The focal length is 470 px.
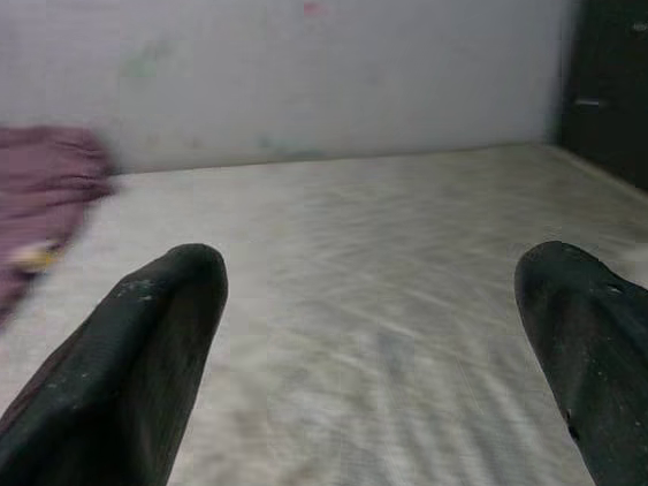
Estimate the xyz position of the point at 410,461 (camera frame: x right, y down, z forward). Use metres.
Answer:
(0.089, 0.224, 0.476)

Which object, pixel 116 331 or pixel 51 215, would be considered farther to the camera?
pixel 51 215

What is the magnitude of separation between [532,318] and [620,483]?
0.033 metres

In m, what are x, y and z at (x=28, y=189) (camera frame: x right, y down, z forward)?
(-0.619, -0.112, 1.005)

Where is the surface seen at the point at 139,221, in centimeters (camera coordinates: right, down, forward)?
(-37.6, -4.3, 97.5)

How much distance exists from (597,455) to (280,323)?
24.43 inches

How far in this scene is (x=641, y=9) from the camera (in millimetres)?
951

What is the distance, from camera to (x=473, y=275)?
0.761 m

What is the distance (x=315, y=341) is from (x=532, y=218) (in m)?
0.541

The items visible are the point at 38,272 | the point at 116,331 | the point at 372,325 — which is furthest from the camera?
the point at 38,272

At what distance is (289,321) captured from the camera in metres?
0.681

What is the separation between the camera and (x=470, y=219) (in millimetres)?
929

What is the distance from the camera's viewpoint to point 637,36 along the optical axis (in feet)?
3.172

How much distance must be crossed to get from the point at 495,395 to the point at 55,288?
695 millimetres

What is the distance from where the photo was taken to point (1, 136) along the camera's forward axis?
3.656ft

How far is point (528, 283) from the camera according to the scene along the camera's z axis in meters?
0.094

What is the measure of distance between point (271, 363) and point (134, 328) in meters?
0.564

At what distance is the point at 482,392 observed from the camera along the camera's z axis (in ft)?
1.803

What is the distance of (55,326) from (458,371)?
57.3cm

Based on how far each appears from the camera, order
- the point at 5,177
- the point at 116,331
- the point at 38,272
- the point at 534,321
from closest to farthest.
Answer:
the point at 116,331 < the point at 534,321 < the point at 38,272 < the point at 5,177

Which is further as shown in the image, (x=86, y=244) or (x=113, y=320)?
(x=86, y=244)

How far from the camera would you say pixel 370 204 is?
100.5cm

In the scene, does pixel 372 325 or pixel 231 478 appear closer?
pixel 231 478
